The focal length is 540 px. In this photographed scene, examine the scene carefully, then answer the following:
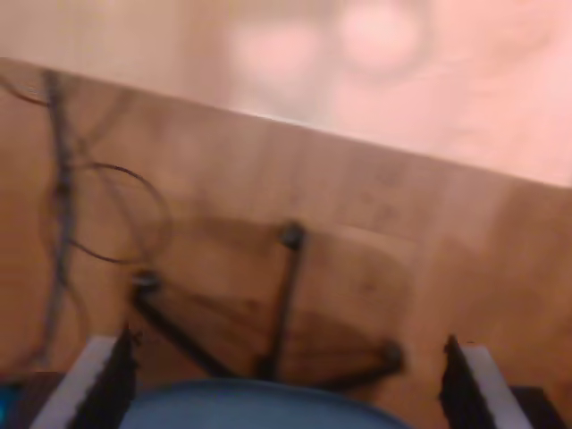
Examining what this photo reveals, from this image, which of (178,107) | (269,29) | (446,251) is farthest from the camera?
(446,251)

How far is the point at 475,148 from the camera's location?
331mm

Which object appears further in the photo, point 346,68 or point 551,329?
point 551,329

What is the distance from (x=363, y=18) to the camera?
0.995 ft

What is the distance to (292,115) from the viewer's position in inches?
12.75

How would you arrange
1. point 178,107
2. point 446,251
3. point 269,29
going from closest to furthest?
point 269,29
point 178,107
point 446,251

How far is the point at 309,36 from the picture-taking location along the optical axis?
0.31m

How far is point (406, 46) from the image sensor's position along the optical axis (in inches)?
12.13

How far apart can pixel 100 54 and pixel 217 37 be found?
2.60 inches

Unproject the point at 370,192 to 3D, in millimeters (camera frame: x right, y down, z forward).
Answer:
(76, -20, 532)

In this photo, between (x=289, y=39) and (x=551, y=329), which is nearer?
(x=289, y=39)

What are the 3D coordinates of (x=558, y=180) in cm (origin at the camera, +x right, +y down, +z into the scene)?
(16.2, -1.9, 33.5)

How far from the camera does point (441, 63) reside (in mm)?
312

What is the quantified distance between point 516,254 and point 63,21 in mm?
456

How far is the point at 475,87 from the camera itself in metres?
0.32

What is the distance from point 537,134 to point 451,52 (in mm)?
73

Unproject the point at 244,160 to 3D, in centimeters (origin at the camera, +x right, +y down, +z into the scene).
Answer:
(-4.7, -5.1, 53.4)

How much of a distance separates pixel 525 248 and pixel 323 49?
1.139 ft

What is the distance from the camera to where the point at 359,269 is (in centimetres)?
56.9

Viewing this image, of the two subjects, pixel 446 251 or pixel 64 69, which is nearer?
pixel 64 69

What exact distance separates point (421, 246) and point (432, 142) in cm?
24.1

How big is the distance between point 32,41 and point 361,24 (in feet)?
0.60

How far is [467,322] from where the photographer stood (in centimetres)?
58.5
